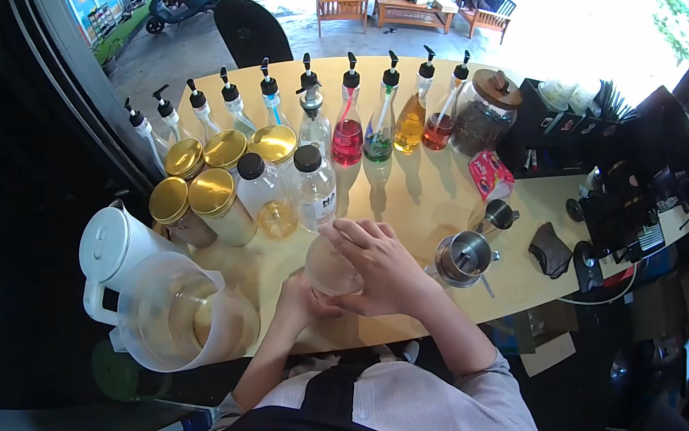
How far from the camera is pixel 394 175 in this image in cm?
65.8

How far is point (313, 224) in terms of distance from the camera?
51.8 cm

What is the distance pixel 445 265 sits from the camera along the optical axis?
444 mm

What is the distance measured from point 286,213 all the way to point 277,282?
0.148 metres

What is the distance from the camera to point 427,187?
0.649 m

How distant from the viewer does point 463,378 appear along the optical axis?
14.40 inches

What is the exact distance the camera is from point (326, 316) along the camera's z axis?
1.502 feet

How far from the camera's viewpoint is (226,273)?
0.537m

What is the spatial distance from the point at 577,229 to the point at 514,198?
248mm

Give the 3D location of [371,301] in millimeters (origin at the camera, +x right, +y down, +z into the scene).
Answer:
(31, 99, 317)

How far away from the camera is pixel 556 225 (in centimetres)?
60.2

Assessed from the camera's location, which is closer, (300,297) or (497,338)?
(300,297)

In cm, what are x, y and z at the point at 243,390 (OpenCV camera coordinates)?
(-17.0, 28.7, 38.2)

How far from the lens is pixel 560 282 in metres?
0.559

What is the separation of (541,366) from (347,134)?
146.8 cm

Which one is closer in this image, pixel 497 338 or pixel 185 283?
pixel 185 283

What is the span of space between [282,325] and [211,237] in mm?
269

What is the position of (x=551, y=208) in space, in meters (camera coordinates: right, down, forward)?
(0.569, -0.028, 0.626)

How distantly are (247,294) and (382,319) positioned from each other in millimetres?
276

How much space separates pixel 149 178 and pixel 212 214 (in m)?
0.286
